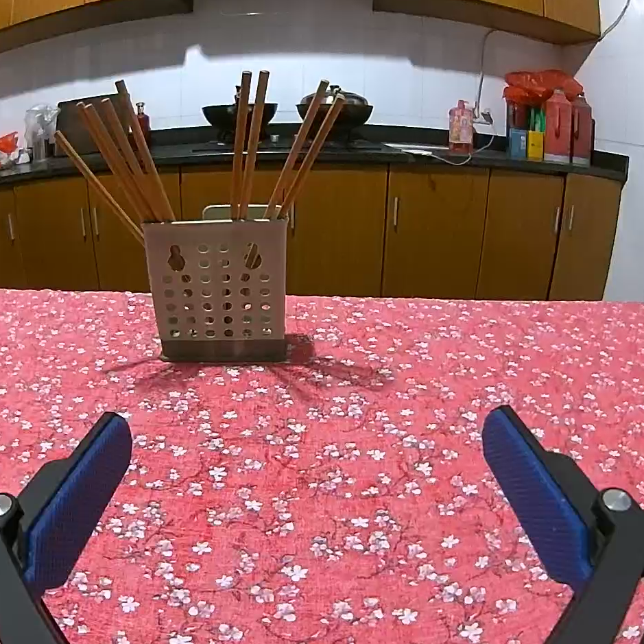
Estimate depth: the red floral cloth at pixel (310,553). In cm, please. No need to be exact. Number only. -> 21
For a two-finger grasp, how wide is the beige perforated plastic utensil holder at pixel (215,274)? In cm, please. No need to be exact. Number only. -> 13
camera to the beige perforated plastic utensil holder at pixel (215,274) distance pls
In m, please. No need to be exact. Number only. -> 0.38
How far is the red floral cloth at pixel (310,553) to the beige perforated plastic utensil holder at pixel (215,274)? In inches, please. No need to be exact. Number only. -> 10
